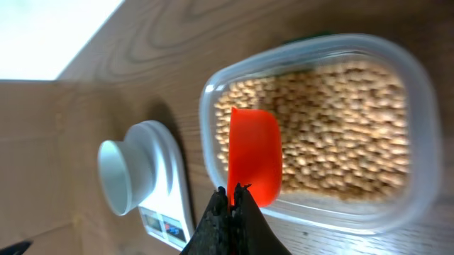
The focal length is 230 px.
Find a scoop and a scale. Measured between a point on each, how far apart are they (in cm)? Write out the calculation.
Scoop: at (254, 144), depth ~ 12.8 cm
Scale: at (164, 207), depth ~ 38.3 cm
Gap in the image plane ~ 17.2 cm
Depth gap = 38.3 - 12.8 = 25.5 cm
Total distance = sqrt(gap in the image plane**2 + depth gap**2) = sqrt(17.2**2 + 25.5**2) = 30.8 cm
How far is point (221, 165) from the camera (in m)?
0.213
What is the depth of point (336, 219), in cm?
14.6
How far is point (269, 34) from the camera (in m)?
0.235
